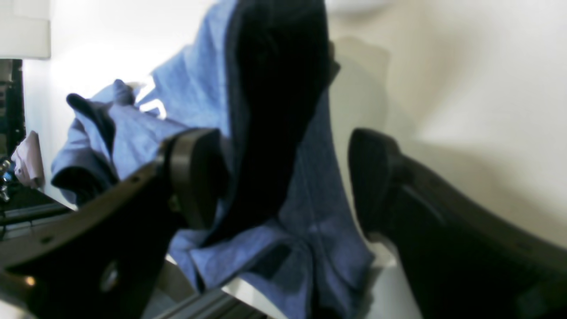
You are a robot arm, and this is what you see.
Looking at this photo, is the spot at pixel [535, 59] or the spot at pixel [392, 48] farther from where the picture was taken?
The spot at pixel [392, 48]

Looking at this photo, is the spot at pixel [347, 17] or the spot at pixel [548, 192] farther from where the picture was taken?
The spot at pixel [347, 17]

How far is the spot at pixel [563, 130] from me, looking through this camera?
0.079 meters

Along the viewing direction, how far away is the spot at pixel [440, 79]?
0.098 meters

